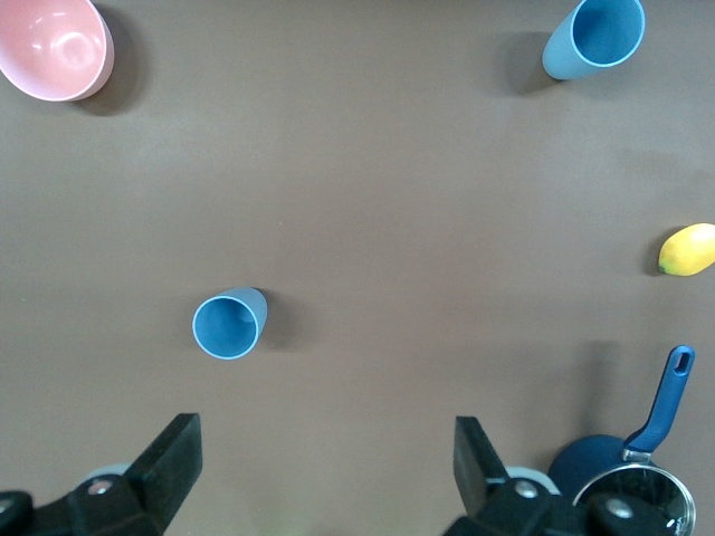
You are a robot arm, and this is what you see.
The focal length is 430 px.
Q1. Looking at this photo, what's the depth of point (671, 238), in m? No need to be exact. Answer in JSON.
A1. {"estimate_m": 0.58}

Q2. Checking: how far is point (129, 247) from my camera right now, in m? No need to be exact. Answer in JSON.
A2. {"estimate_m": 0.60}

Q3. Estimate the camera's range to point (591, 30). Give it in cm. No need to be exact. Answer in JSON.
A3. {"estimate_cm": 52}

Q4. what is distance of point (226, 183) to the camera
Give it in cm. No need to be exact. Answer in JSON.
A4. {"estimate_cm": 59}

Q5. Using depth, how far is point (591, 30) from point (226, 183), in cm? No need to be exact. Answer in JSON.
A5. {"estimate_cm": 50}

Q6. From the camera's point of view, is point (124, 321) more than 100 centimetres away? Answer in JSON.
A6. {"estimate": false}

